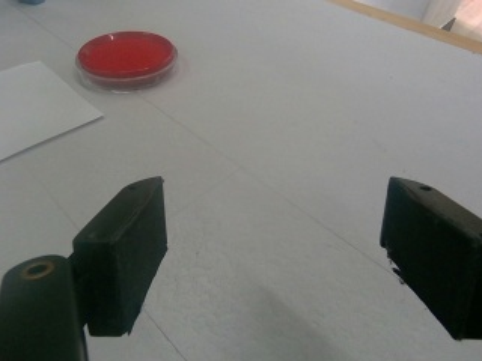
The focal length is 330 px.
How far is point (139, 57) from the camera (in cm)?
25.9
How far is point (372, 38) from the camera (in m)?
0.347
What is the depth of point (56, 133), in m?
0.210
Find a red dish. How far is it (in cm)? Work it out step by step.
Position in the image: (127, 57)
Edge pixels: (77, 60), (173, 60)
Span in the image = 173 - 77 = 96 px
True span: about 7.3 cm
Depth = focal length * true span / span in the image = 330 * 7.3 / 96 = 25.1 cm
